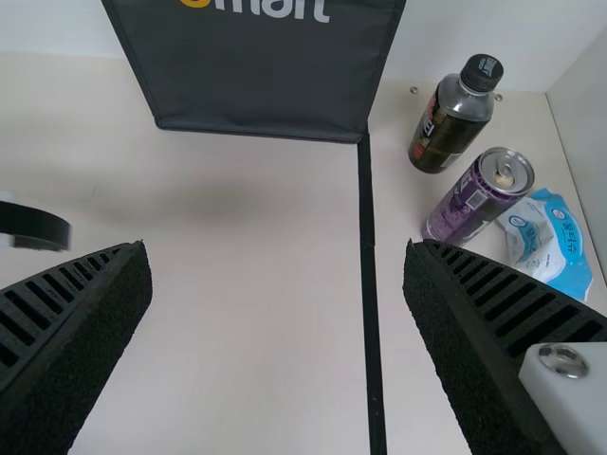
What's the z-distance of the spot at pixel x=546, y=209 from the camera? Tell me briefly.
Along the camera's viewing axis, the spot at pixel x=546, y=209 is 44.8cm out.
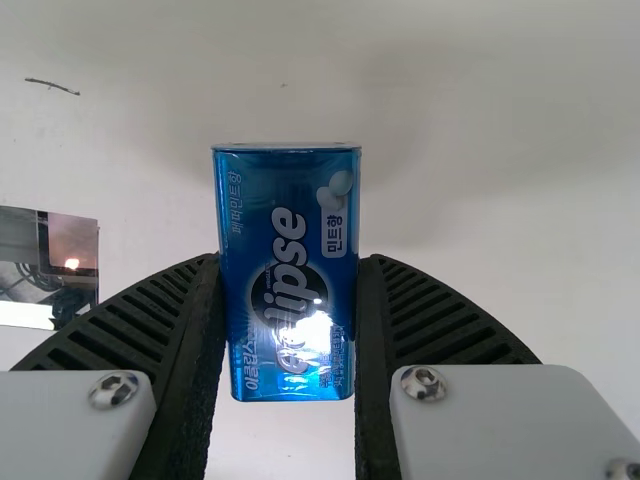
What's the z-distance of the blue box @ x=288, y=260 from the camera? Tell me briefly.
Along the camera's viewing axis, the blue box @ x=288, y=260 is 10.4cm out.
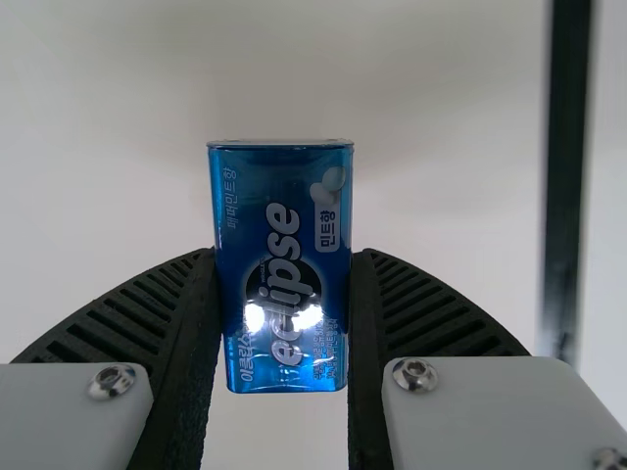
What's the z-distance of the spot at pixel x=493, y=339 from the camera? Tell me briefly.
Along the camera's viewing axis, the spot at pixel x=493, y=339 is 7.8cm out.
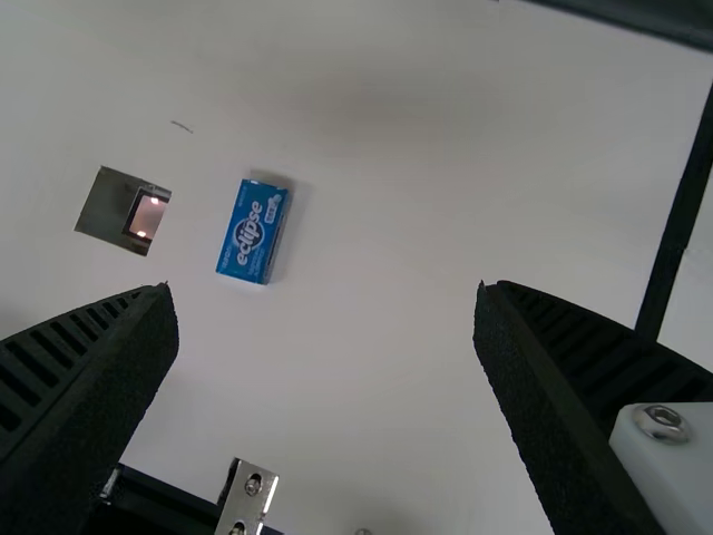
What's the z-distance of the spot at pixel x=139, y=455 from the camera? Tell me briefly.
Along the camera's viewing axis, the spot at pixel x=139, y=455 is 34.4cm out.
